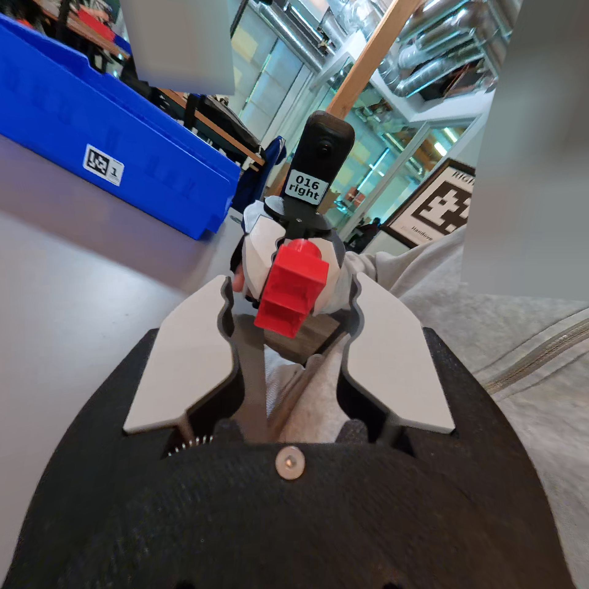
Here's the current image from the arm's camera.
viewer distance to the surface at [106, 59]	232.4 centimetres.
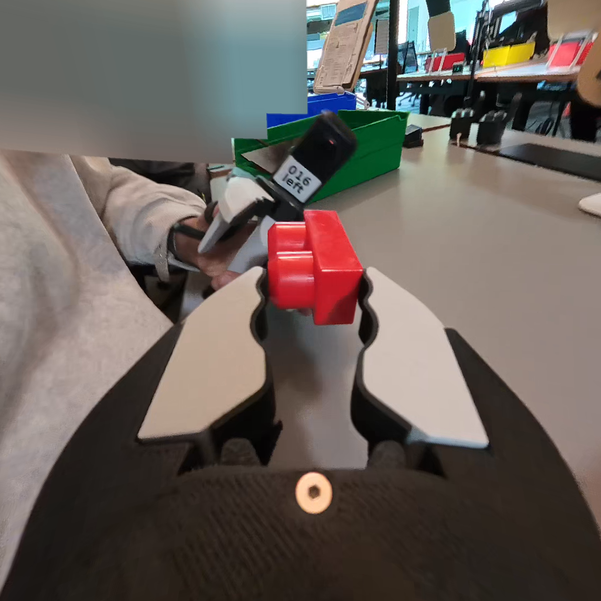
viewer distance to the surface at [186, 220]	32.1 centimetres.
